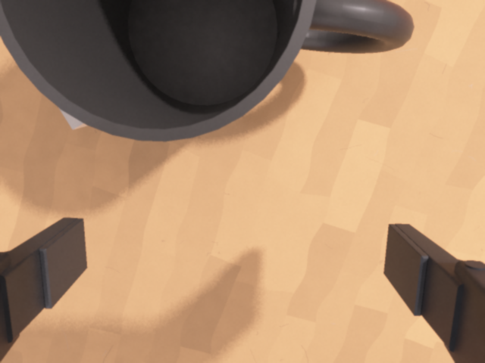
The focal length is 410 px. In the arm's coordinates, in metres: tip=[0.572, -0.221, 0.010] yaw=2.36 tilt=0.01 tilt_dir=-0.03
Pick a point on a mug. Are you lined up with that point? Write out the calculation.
Mug: at (181, 54)
Spot straight below the gripper: (241, 186)
Error right in the image ≈ -0.029 m
Error up in the image ≈ 0.064 m
Image right, in the arm's axes = (cos(yaw), sin(yaw)) = (cos(2.36), sin(2.36)) = (-0.710, 0.704)
Image up, in the arm's axes = (-sin(yaw), cos(yaw)) = (-0.704, -0.710)
Move = error right × image right + error up × image up = -0.029 × (-0.710, 0.704) + 0.064 × (-0.704, -0.710) = (-0.024, -0.066) m
New position = tip + move = (0.572, -0.221) + (-0.024, -0.066) = (0.548, -0.287) m
Length of the move = √((-0.024)² + (-0.066)²) = 0.070 m
Lined up (within 0.02 m)? 0.070 ≥ 0.02, so no
